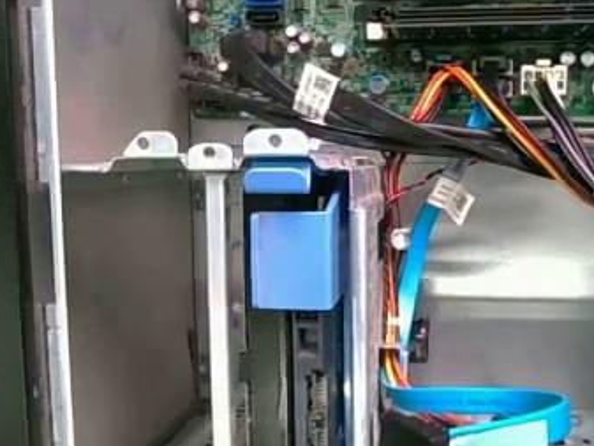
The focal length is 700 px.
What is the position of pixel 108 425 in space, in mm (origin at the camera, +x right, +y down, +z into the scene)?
(-66, 72, 254)

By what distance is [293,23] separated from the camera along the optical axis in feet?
1.05

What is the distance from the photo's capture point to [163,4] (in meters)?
0.31

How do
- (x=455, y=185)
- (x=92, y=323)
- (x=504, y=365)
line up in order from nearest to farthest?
(x=92, y=323)
(x=455, y=185)
(x=504, y=365)

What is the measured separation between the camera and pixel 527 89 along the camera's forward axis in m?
0.28

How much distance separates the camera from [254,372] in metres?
0.20

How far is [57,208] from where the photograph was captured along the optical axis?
0.19 m

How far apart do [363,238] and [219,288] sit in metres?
0.04

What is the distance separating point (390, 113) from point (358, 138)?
0.02 metres

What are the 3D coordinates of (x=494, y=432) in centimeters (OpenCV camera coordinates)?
(4.2, 4.4, 14.3)

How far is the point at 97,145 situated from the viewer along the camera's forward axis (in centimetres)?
25.4

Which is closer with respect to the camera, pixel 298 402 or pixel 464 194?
pixel 298 402

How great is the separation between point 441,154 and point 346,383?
10.0cm

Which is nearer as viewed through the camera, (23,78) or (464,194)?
(23,78)

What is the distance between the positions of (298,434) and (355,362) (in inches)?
1.01

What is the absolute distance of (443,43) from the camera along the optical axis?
30.4 centimetres

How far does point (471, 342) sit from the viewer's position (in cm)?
33.3

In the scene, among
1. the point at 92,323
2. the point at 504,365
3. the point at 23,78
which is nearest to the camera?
the point at 23,78

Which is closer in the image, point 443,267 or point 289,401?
point 289,401

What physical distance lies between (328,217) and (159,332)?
150 millimetres

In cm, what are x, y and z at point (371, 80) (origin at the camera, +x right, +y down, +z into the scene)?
(3.4, -6.4, 31.0)

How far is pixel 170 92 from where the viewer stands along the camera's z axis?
12.48 inches

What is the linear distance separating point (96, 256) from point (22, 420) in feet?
0.26
